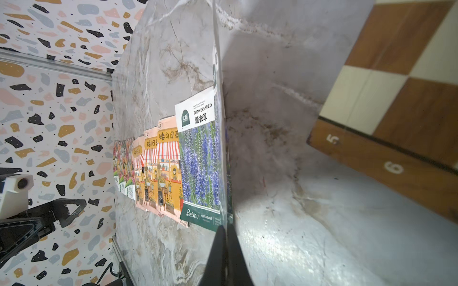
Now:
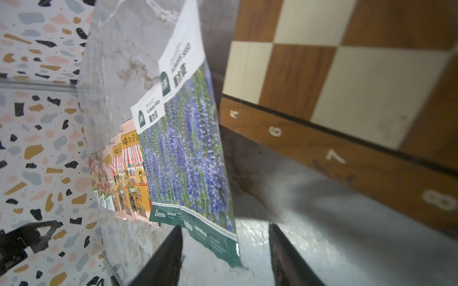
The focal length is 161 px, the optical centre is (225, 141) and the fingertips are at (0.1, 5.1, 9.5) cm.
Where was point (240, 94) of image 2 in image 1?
[346, 120]
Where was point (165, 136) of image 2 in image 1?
[213, 140]
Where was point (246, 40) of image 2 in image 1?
[366, 67]
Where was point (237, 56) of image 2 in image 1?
[348, 81]
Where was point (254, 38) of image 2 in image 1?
[379, 66]
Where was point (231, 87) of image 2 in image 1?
[334, 111]
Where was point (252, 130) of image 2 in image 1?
[356, 160]
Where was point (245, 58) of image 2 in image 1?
[361, 85]
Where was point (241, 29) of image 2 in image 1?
[360, 55]
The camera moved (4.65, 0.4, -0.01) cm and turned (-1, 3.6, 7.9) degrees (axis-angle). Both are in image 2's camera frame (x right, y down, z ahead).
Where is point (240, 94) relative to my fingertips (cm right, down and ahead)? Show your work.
Match in image 1: (346, 120)
Lens distortion: small
Corrected for the turn = (346, 120) rotated by (1, -3.6, -7.9) degrees = (327, 103)
Disparity in x = 327 - 240 = 87 px
Pixels from centre = 327 - 225 = 102 px
Depth = (focal length * move right - pixels from centre * move ahead) / disparity = (161 * 4.65 - 102 * (-0.01)) / 87 = (748.65 - (-1.02)) / 87 = 749.67 / 87 = 8.6 cm
Right of the camera = (x - centre x) * depth / focal length = (240 - 225) * 8.6 / 161 = 0.8 cm
Down from the camera = (y - centre y) * depth / focal length = (94 - 141) * 8.6 / 161 = -2.5 cm
From the fingertips = (right, down, depth) - fingertips = (0.8, -2.5, 8.6) - (0.1, 5.1, 9.5) = (0.7, -7.6, -0.9) cm
Would closing now pinch that exact spot? no
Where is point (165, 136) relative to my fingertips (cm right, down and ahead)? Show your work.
Match in image 1: (213, 140)
Lens distortion: small
Corrected for the turn = (213, 140) rotated by (1, -3.6, -7.9) degrees = (203, 140)
Disparity in x = 203 - 165 = 38 px
Pixels from centre = 203 - 225 = -22 px
Depth = (focal length * move right - pixels from centre * move ahead) / disparity = (161 * 4.65 - (-22) * (-0.01)) / 38 = (748.65 - 0.22) / 38 = 748.43 / 38 = 19.7 cm
Right of the camera = (x - centre x) * depth / focal length = (165 - 225) * 19.7 / 161 = -7.3 cm
Down from the camera = (y - centre y) * depth / focal length = (136 - 141) * 19.7 / 161 = -0.6 cm
From the fingertips = (right, down, depth) - fingertips = (-7.3, -0.6, 19.7) - (0.1, 5.1, 9.5) = (-7.4, -5.7, 10.2) cm
Would closing now pinch that exact spot? no
